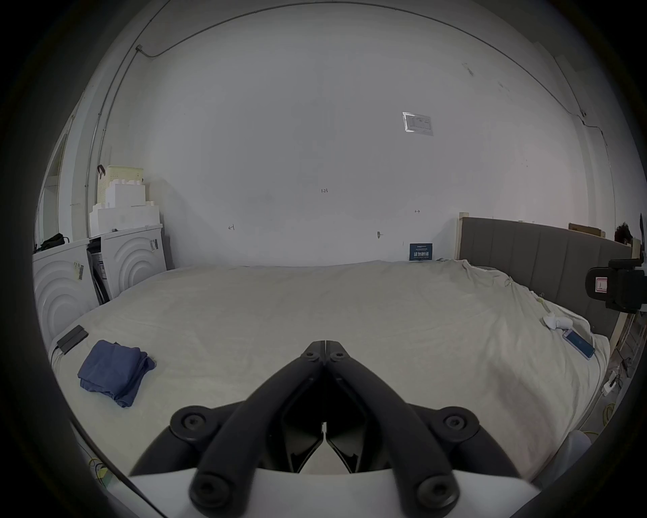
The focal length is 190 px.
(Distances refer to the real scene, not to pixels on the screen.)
Please determine how far apart the point at (390, 154) and the point at (452, 227) are.
66.9 centimetres
Please determine how far apart the point at (422, 301) and the point at (441, 226) are.
82.5 centimetres
Please determine how far apart the point at (259, 168) and the point at (335, 155) are.
49.3 centimetres
